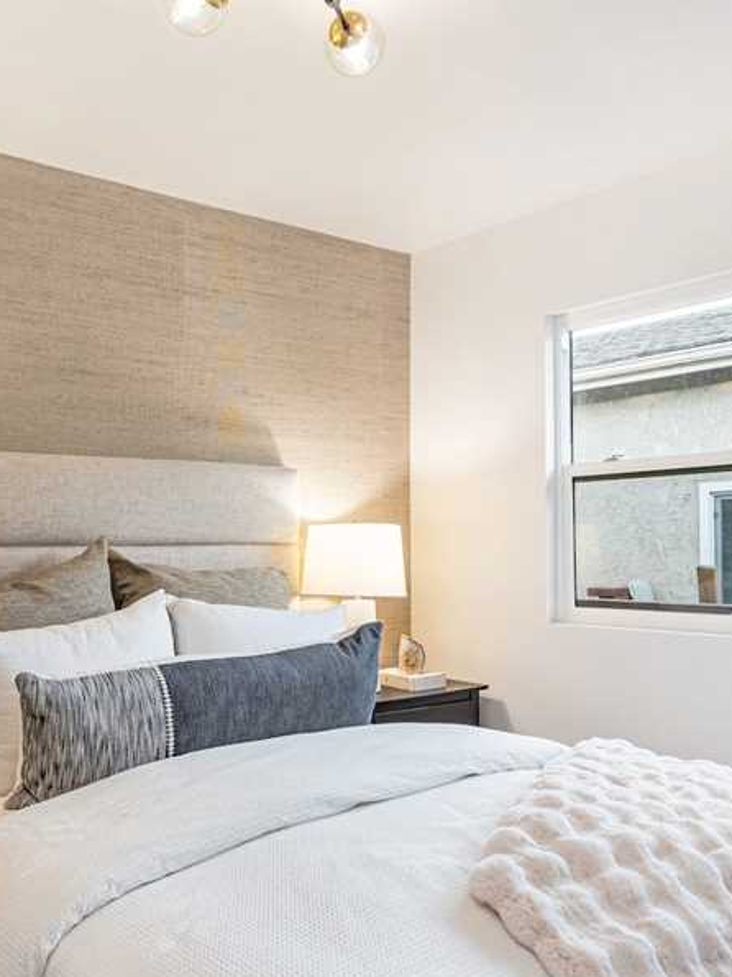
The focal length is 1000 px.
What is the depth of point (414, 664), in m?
3.564
